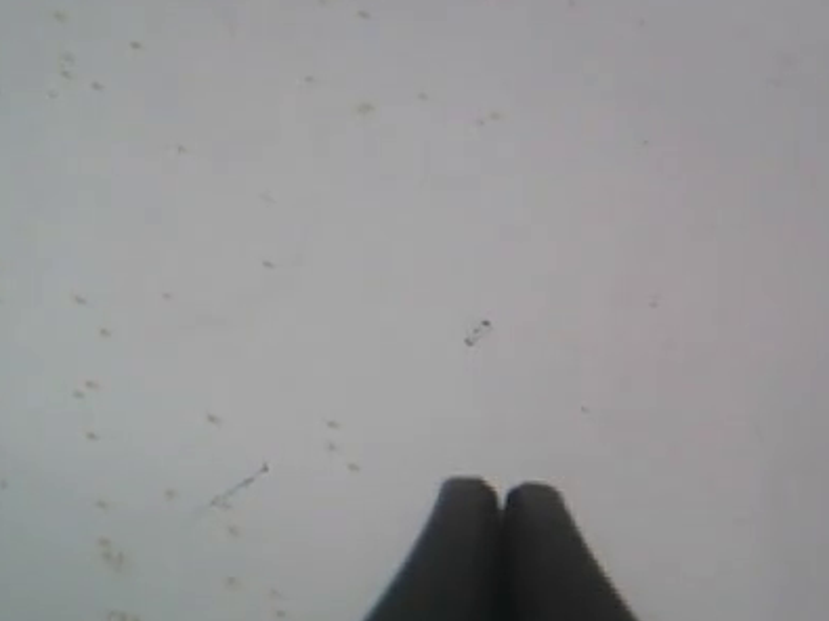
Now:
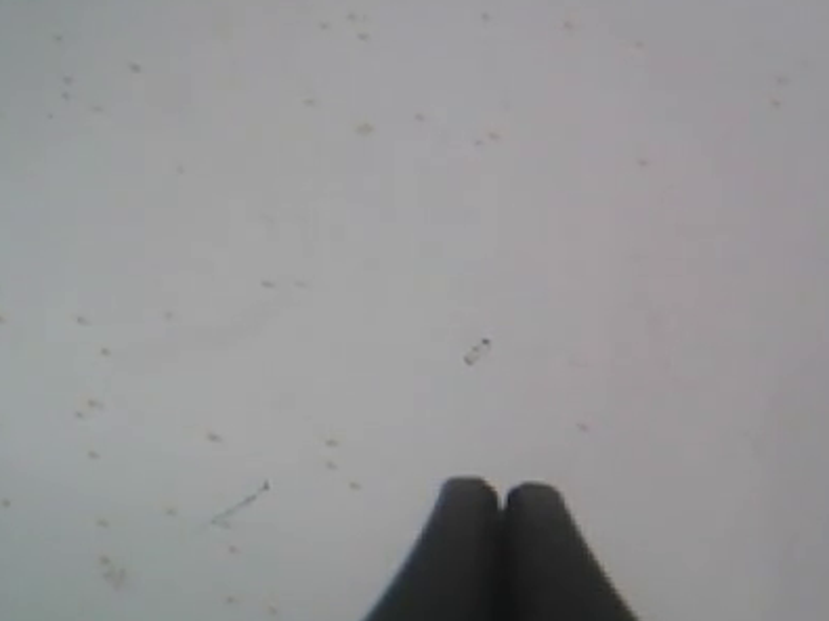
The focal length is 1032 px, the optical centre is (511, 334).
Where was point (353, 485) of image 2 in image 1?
[353, 468]
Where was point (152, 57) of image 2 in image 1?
[150, 36]
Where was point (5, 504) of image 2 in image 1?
[3, 485]
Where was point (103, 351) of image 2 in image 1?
[102, 332]
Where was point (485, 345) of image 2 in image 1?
[485, 326]
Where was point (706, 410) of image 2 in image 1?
[706, 393]
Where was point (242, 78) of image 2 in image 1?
[241, 58]
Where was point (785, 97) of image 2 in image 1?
[788, 80]
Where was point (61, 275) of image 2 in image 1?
[59, 256]
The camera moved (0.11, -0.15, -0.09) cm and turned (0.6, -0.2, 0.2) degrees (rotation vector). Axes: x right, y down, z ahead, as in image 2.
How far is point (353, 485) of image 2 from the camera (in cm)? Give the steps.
Same point in image 1: (353, 468)
Lens distortion: small
Without the rotation = (353, 468) rotated by (-0.6, 0.2, -0.2) degrees = (357, 479)
Disparity in y = 479 - 485 = -6 px, too small to triangulate
Depth by eye ≈ 24.3 cm
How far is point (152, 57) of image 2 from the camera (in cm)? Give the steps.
Same point in image 1: (150, 36)
Lens distortion: small
Without the rotation = (150, 36) rotated by (-0.6, 0.2, -0.2) degrees = (154, 49)
Disparity in y = 49 - 57 = -8 px, too small to triangulate
Depth by eye ≈ 25.6 cm
